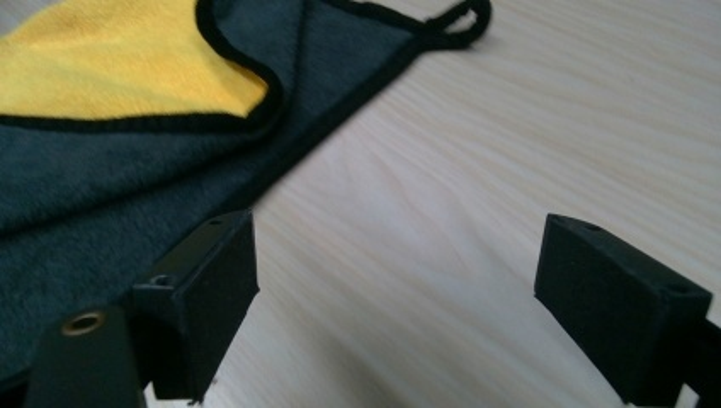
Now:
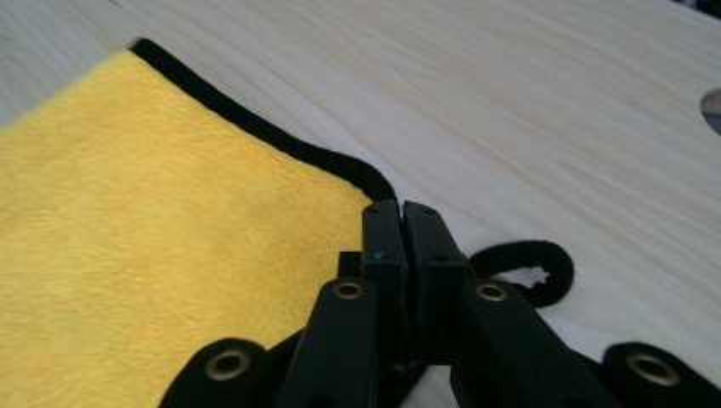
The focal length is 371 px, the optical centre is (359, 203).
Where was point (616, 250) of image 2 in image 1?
[530, 22]
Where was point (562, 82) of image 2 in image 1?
out of view
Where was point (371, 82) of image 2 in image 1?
out of view
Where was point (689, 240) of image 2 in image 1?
[583, 16]
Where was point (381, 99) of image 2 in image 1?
out of view
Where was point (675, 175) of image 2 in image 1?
out of view
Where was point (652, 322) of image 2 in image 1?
[549, 53]
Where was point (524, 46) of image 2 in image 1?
out of view
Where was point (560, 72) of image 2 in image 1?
out of view
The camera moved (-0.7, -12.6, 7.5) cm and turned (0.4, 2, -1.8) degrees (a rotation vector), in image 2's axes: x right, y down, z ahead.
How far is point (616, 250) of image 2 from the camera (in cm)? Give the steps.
Match in image 1: (530, 22)
Lens distortion: small
Corrected for the turn = (530, 22) rotated by (-0.4, -2, 1.8) degrees = (519, 33)
Disparity in y = 33 − 250 = -217 px
Pixels from centre = 33 − 203 = -170 px
Depth = (focal length × move down − pixels from centre × move ahead) ÷ disparity = (371 × (-12.6) − (-170) × 7.5) ÷ (-217) = (-4674.6 − (-1275)) ÷ (-217) = -3399.6 ÷ (-217) = 15.7 cm
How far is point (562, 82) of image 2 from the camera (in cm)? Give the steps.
Match in image 1: out of view, so can't triangulate
Depth ≈ 20.4 cm
